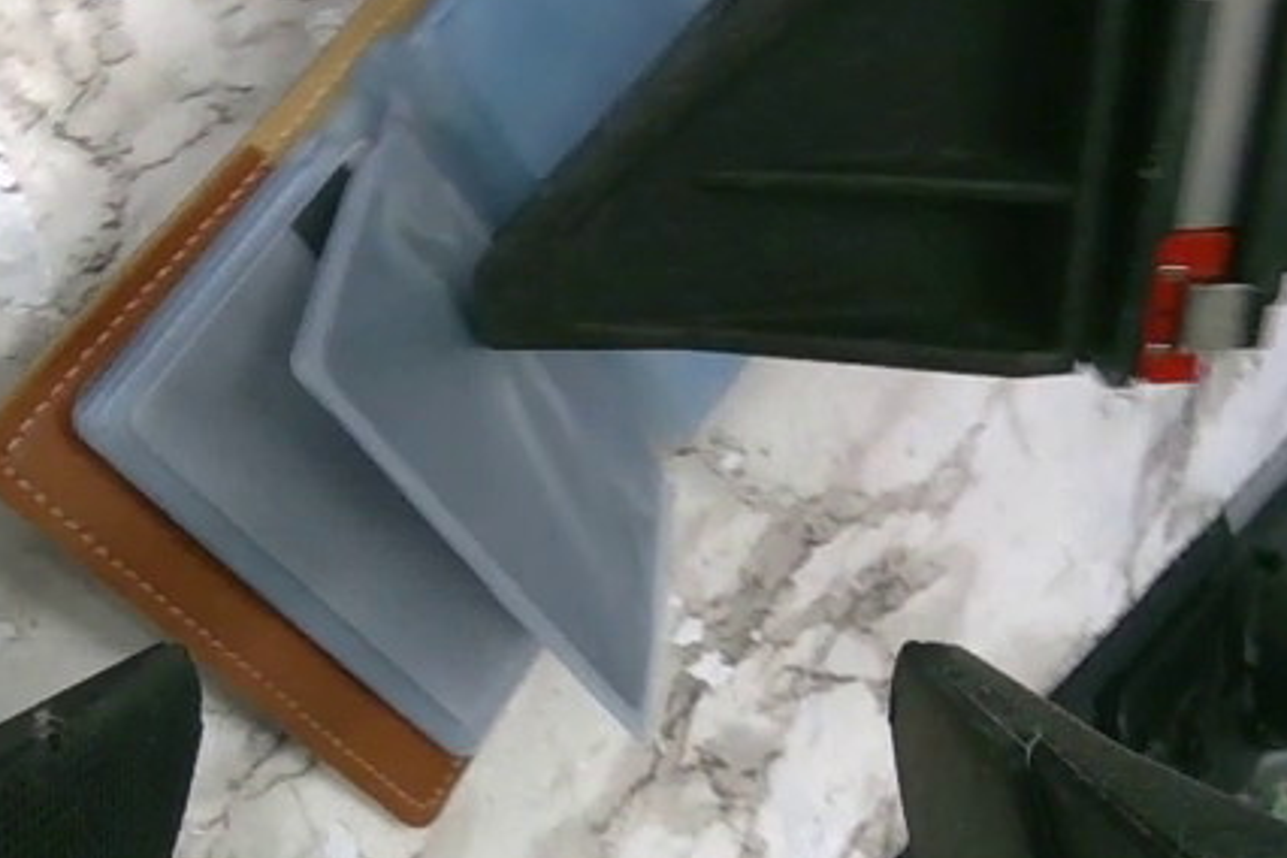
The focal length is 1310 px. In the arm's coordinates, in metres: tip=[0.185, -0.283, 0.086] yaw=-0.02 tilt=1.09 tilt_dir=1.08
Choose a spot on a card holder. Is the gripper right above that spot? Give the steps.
Card holder: pixel (252, 478)
Spot straight below the gripper: (310, 646)
Error right in the picture: about -0.013 m
Error up in the picture: about 0.024 m
Picture right, in the arm's axes = (cos(yaw), sin(yaw)) = (cos(-0.02), sin(-0.02)) = (1.000, -0.020)
Picture up, in the arm's axes = (-sin(yaw), cos(yaw)) = (0.020, 1.000)
Move = error right * picture right + error up * picture up = -0.013 * (1.000, -0.020) + 0.024 * (0.020, 1.000) = (-0.013, 0.024) m
Target = tip + move = (0.185, -0.283) + (-0.013, 0.024) = (0.172, -0.259) m
Length of the move = sqrt((-0.013)^2 + 0.024^2) = 0.027 m
Lined up (within 0.02 m)? 0.027 >= 0.02, so no
